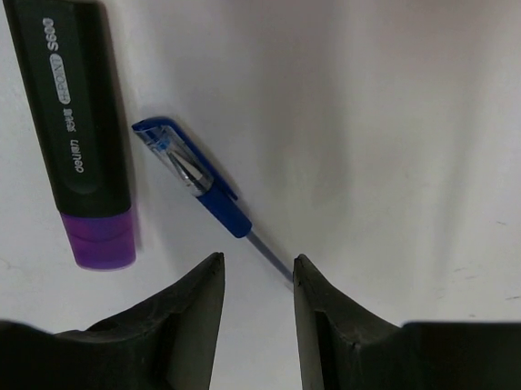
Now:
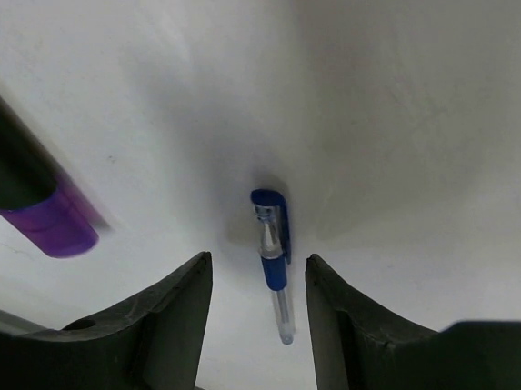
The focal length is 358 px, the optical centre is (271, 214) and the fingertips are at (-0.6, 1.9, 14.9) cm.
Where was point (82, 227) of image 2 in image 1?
[130, 244]
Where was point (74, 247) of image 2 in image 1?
[116, 263]
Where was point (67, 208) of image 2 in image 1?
[132, 225]
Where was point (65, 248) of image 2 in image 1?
[108, 262]
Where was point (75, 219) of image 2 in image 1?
[130, 236]
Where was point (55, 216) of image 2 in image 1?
[119, 230]
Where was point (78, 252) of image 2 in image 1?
[115, 267]
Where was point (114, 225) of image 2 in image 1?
[148, 247]
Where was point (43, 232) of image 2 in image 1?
[99, 244]
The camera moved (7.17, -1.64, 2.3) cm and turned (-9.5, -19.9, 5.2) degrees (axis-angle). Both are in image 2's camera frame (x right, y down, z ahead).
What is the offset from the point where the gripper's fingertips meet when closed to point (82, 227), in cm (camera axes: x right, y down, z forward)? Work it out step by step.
In image 1: (130, 244)
Lens distortion: small
Without the rotation = (130, 244) rotated by (9.5, 19.9, -5.2) degrees = (262, 190)
Shift in x = 262 - 82 = 180 px
Pixels from centre = 262 - 271 = -9 px
Depth = (focal length * move right - pixels from centre * move ahead) / shift = (358 * 7.17 - (-9) * 2.3) / 180 = (2566.86 - (-20.7)) / 180 = 2587.56 / 180 = 14.4 cm
Right of the camera = (x - centre x) * depth / focal length = (82 - 271) * 14.4 / 358 = -7.6 cm
Down from the camera = (y - centre y) * depth / focal length = (227 - 214) * 14.4 / 358 = 0.5 cm
Offset = (right, down, depth) - fingertips = (-7.6, 0.5, 14.4) - (-0.6, 1.9, 14.9) = (-7.0, -1.4, -0.5) cm
Would the fingertips close on that exact spot? no
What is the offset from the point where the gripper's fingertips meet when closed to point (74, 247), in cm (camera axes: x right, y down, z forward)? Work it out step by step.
In image 1: (116, 263)
Lens distortion: small
Without the rotation = (116, 263) rotated by (9.5, 19.9, -5.2) degrees = (252, 209)
Shift in x = 252 - 74 = 178 px
Pixels from centre = 252 - 271 = -19 px
Depth = (focal length * move right - pixels from centre * move ahead) / shift = (358 * 7.17 - (-19) * 2.3) / 178 = (2566.86 - (-43.7)) / 178 = 2610.56 / 178 = 14.7 cm
Right of the camera = (x - centre x) * depth / focal length = (74 - 271) * 14.7 / 358 = -8.1 cm
Down from the camera = (y - centre y) * depth / focal length = (247 - 214) * 14.7 / 358 = 1.4 cm
Offset = (right, down, depth) - fingertips = (-8.1, 1.4, 14.7) - (-0.6, 1.9, 14.9) = (-7.5, -0.5, -0.2) cm
Would the fingertips close on that exact spot? no
